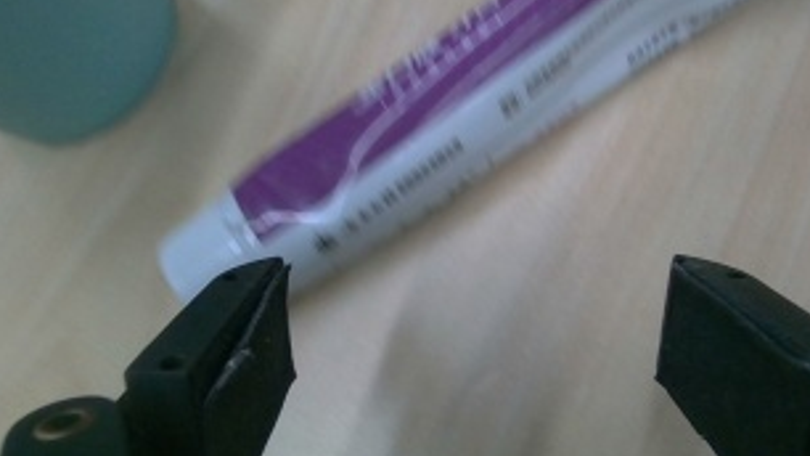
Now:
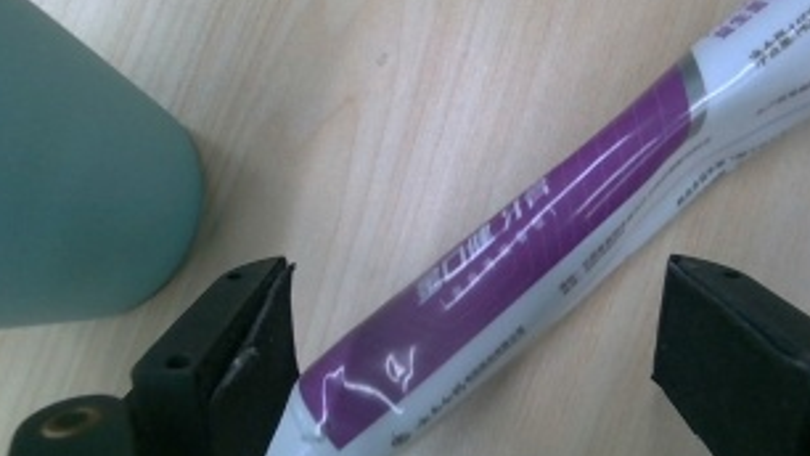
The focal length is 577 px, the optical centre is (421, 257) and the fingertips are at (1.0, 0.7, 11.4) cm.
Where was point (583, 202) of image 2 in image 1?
[529, 16]
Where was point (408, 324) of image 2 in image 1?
[346, 124]
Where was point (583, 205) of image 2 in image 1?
[529, 19]
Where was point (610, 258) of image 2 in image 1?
[557, 94]
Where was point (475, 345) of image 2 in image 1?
[409, 154]
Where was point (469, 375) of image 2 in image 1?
[401, 183]
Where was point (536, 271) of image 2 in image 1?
[476, 81]
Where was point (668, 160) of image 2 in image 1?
out of view
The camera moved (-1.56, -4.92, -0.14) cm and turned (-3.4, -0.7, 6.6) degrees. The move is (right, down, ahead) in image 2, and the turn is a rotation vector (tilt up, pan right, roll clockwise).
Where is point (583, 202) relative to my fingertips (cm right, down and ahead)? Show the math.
Match in image 1: (529, 16)
Lens distortion: small
Without the rotation = (529, 16) rotated by (3.4, 0.7, -6.6) degrees = (508, -37)
Shift in y = -37 - 202 = -239 px
Pixels from centre = -37 - 257 = -294 px
Depth = (focal length · move down - pixels from centre · move ahead) / shift = (577 · (-4.92) - (-294) · (-0.14)) / (-239) = (-2838.84 - 41.16) / (-239) = -2880 / (-239) = 12.1 cm
Right of the camera = (x - centre x) · depth / focal length = (583 - 421) · 12.1 / 577 = 3.4 cm
Down from the camera = (y - centre y) · depth / focal length = (202 - 257) · 12.1 / 577 = -1.2 cm
From the fingertips = (right, down, depth) - fingertips = (3.4, -1.2, 12.1) - (1.0, 0.7, 11.4) = (2.4, -1.9, 0.7) cm
Is that point where the fingertips would close? maybe
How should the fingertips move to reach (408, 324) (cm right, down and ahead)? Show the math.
Match in image 1: (346, 124)
Lens distortion: small
Without the rotation = (346, 124) rotated by (3.4, 0.7, -6.6) degrees = (335, 97)
Shift in y = 97 - 324 = -227 px
Pixels from centre = 97 - 257 = -160 px
Depth = (focal length · move down - pixels from centre · move ahead) / shift = (577 · (-4.92) - (-160) · (-0.14)) / (-227) = (-2838.84 - 22.4) / (-227) = -2861.24 / (-227) = 12.6 cm
Right of the camera = (x - centre x) · depth / focal length = (408 - 421) · 12.6 / 577 = -0.3 cm
Down from the camera = (y - centre y) · depth / focal length = (324 - 257) · 12.6 / 577 = 1.5 cm
From the fingertips = (right, down, depth) - fingertips = (-0.3, 1.5, 12.6) - (1.0, 0.7, 11.4) = (-1.3, 0.8, 1.2) cm
Is that point where the fingertips would close? maybe
